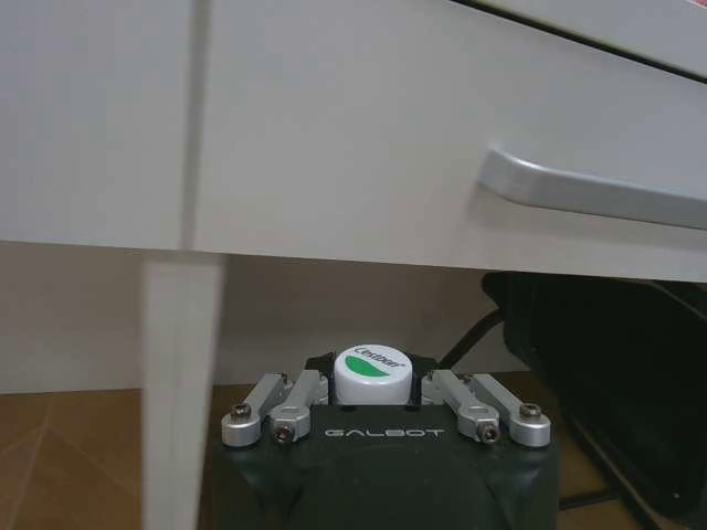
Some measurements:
Does the spot at pixel [147, 146] fall at a range of less than 300 millimetres from the camera? Answer in JSON.
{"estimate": true}

Distance, the spot at pixel [54, 34] to the spot at pixel [117, 34], in mm? Answer in JSON.
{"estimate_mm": 20}

Is the spot at pixel [286, 89] less than 72 millimetres out from the lens? Answer in JSON.
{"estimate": false}

